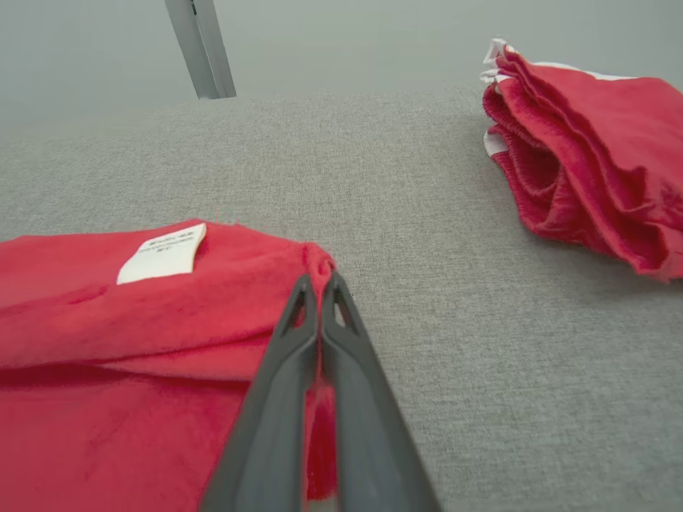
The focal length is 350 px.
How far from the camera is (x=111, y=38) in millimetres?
535

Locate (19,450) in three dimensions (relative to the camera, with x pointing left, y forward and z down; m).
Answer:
(0.122, 0.118, 0.075)

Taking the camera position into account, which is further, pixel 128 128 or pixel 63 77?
pixel 63 77

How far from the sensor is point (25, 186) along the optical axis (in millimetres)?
240

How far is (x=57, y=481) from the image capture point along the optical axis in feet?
0.368

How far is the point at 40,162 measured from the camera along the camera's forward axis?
264mm

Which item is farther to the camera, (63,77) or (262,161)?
(63,77)

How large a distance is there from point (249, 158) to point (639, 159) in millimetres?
212

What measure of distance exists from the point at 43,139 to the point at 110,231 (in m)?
0.193

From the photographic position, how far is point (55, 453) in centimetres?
11.7

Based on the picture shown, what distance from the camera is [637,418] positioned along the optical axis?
142 mm

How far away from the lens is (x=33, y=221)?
0.211m

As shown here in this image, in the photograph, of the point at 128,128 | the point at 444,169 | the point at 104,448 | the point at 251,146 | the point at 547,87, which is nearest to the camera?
the point at 104,448

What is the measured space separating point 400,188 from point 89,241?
17.8 centimetres

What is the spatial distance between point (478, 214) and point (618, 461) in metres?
0.125

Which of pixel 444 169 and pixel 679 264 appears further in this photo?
pixel 444 169

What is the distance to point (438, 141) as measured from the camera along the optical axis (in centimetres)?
25.7

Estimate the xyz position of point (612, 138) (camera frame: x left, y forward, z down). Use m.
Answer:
(-0.113, 0.155, -0.049)

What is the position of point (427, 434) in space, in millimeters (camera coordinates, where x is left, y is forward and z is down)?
(-32, 136, 68)

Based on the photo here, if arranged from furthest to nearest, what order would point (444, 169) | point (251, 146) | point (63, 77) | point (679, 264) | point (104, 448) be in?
point (63, 77) > point (251, 146) > point (444, 169) > point (679, 264) > point (104, 448)

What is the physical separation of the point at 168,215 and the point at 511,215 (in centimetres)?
20.2

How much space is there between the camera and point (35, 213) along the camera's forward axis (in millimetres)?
216

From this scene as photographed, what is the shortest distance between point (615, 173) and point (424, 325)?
3.85 inches
